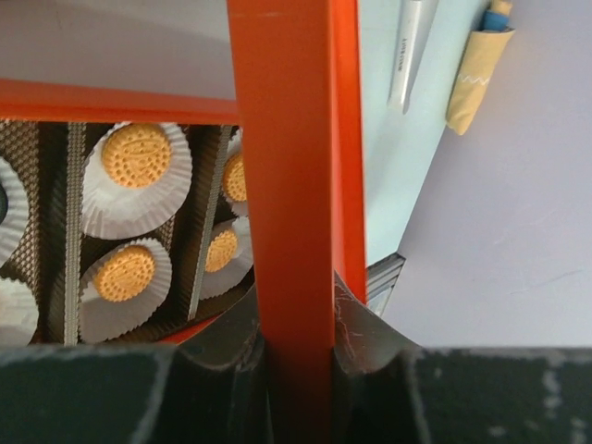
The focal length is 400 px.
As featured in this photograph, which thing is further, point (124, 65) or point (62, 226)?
point (124, 65)

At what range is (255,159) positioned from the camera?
7.0 cm

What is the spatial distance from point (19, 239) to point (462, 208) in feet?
2.484

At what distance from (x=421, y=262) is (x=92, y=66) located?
784 mm

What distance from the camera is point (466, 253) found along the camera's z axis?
0.818 metres

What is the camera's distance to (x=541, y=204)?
0.707 meters

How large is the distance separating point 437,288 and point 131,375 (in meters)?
0.915

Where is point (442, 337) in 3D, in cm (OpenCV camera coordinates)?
(33.4, 26.2, 89.3)

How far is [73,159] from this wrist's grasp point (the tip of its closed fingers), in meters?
0.154

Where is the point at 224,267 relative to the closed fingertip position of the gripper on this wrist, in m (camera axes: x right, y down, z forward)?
(-0.076, 0.029, 0.266)

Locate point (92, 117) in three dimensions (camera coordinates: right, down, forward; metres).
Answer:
(-0.110, -0.056, 0.216)

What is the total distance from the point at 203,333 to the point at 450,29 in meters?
0.621

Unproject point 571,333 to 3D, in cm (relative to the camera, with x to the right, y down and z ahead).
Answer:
(51.0, 20.7, 71.7)

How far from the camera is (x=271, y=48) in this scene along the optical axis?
0.063 metres

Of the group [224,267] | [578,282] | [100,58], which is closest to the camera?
[100,58]

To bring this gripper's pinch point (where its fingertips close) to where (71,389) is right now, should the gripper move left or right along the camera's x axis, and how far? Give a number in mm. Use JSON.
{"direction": "left", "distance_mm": 19}

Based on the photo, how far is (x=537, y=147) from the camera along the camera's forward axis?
2.276 ft

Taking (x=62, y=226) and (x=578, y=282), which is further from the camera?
(x=578, y=282)

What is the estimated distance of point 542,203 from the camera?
0.706m

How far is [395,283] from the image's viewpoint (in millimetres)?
945

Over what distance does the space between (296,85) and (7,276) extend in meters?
0.275

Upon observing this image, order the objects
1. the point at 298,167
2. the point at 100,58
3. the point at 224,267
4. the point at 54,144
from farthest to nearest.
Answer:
1. the point at 224,267
2. the point at 100,58
3. the point at 54,144
4. the point at 298,167

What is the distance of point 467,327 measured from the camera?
84.8cm

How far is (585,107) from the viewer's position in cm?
63.8

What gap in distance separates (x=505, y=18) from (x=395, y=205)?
34.4 centimetres

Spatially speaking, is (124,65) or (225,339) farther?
(124,65)

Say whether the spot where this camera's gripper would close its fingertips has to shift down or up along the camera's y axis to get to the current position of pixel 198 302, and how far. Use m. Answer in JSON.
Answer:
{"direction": "down", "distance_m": 0.055}
